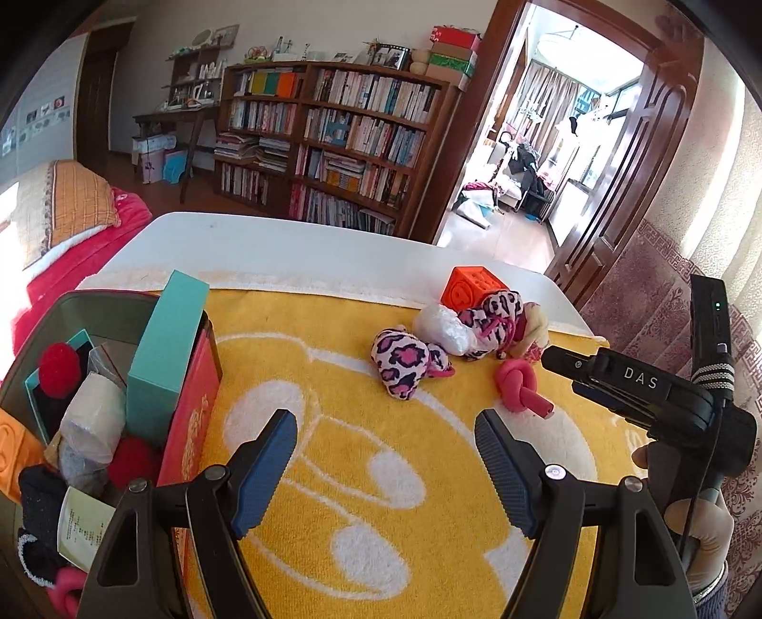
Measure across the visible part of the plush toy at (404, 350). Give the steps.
Physical size ~ 4.7 cm
Opposite edges: (392, 328), (421, 379)
Apparent size = sqrt((421 - 392)**2 + (379 - 328)**2) = 59 px
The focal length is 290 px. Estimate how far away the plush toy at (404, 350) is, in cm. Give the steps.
Distance from the camera = focal length * physical size / apparent size = 290 * 4.7 / 59 = 23.1 cm
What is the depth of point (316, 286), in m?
0.309
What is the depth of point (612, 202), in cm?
91.6
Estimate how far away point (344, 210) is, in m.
1.627
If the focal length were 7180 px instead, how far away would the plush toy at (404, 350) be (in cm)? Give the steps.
Distance from the camera = focal length * physical size / apparent size = 7180 * 4.7 / 59 = 572.0 cm
